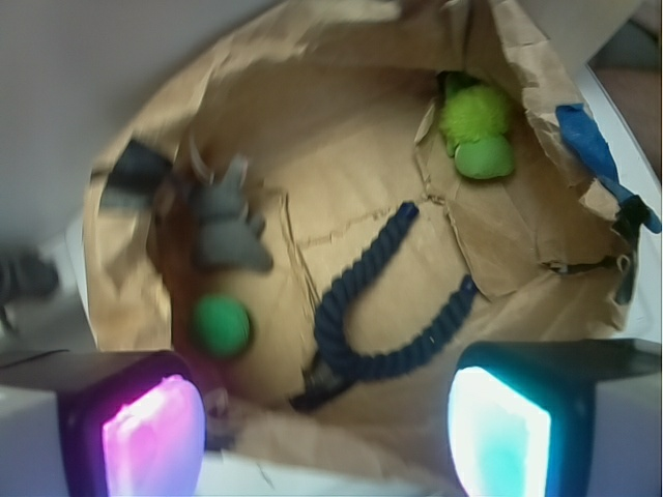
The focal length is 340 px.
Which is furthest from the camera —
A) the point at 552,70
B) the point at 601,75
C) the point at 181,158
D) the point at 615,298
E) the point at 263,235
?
the point at 601,75

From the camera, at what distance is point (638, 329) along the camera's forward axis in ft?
0.751

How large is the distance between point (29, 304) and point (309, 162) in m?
0.271

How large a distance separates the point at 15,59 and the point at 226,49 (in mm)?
111

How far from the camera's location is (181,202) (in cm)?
23.7

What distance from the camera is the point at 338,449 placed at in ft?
0.407

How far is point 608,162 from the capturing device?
13.9 cm

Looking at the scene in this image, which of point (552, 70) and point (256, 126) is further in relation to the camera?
point (256, 126)

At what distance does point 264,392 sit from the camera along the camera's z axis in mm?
242

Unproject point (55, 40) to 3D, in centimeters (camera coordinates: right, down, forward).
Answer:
(-13.3, -10.9, 15.8)

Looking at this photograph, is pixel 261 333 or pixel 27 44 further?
pixel 261 333

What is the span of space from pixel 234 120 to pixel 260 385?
187 millimetres

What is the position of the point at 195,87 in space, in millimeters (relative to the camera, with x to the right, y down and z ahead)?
(-60, -83, 167)

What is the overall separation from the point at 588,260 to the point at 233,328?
0.721 feet

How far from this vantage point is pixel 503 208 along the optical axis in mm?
245

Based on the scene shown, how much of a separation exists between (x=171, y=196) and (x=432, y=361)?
0.212 metres

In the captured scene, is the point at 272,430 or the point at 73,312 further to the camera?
the point at 73,312

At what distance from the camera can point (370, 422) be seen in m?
0.225

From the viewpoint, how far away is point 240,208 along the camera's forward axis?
0.750ft

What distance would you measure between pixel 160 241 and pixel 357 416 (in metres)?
0.191

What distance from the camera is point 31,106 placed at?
0.599 feet

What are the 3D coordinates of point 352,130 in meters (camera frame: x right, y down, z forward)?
(0.029, -0.095, 0.263)

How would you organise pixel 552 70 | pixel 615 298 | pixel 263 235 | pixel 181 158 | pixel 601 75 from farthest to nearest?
pixel 601 75, pixel 263 235, pixel 181 158, pixel 552 70, pixel 615 298
